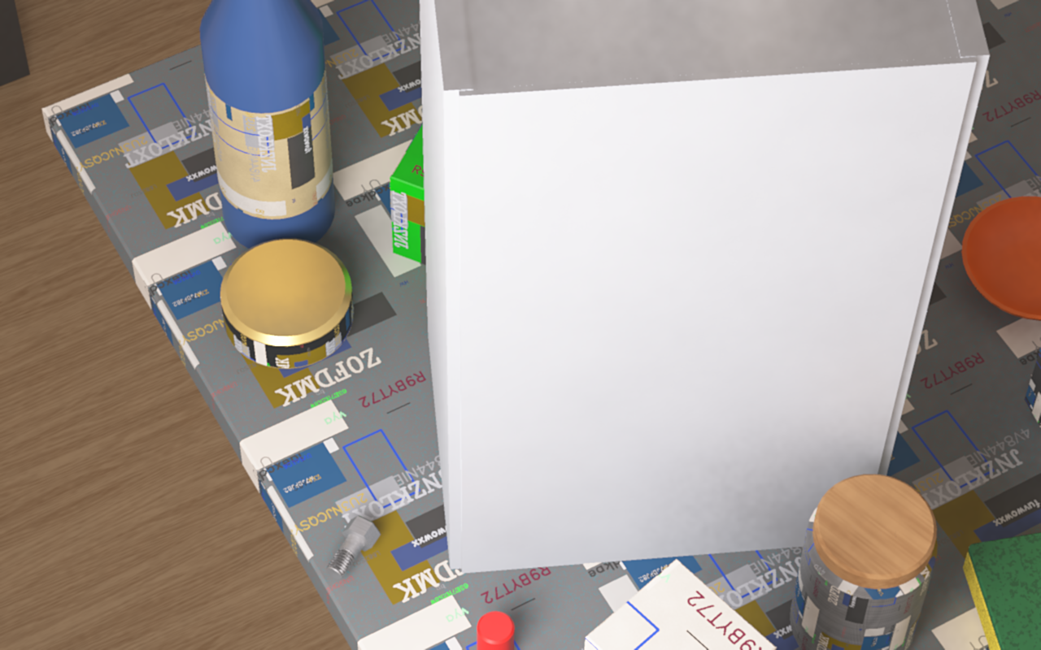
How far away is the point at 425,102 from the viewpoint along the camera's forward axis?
151.1 cm

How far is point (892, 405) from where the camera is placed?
1547 millimetres

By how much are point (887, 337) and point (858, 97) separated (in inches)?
8.57

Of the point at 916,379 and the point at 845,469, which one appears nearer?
the point at 845,469

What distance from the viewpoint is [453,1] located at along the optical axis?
4.297 feet

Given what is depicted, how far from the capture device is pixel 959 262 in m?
1.799

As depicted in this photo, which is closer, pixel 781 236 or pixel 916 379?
pixel 781 236

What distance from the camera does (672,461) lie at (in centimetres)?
157.4

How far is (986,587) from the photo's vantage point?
1.628 metres

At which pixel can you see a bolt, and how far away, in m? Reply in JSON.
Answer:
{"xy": [353, 544], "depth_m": 1.653}

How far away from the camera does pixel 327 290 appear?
1.736 metres

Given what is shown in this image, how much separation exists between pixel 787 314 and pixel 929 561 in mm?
192

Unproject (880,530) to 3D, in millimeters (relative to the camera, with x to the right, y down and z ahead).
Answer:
(206, 118, 1541)

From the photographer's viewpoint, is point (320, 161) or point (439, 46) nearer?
point (439, 46)

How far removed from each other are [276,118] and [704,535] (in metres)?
0.371

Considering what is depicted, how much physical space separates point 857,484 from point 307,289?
0.395m

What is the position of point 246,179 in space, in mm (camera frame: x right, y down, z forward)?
(-177, -94, 1732)

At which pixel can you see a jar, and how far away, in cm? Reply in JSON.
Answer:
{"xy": [864, 566], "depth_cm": 152.7}

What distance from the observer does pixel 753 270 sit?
1420 millimetres
